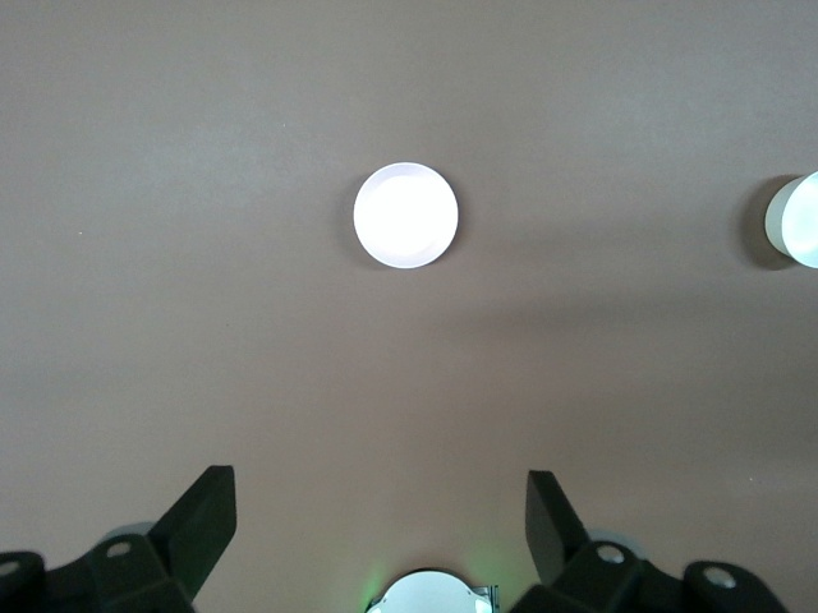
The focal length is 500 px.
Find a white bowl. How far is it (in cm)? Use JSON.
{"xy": [798, 219], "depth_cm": 56.4}
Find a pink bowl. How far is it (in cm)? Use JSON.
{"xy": [405, 213], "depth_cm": 59.2}
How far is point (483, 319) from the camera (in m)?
0.630
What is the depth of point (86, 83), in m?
0.559
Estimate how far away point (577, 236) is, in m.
0.609
